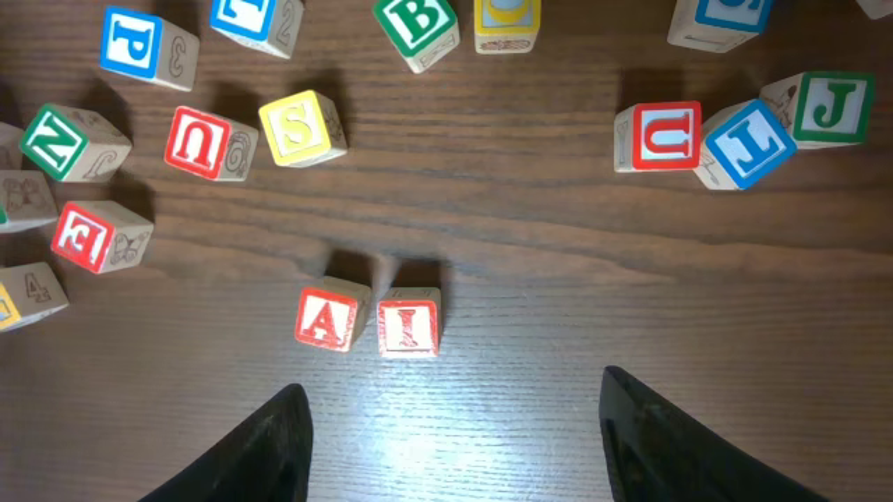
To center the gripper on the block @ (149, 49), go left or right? Left.
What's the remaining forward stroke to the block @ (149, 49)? 0.167 meters.
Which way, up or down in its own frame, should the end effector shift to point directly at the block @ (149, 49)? Up.
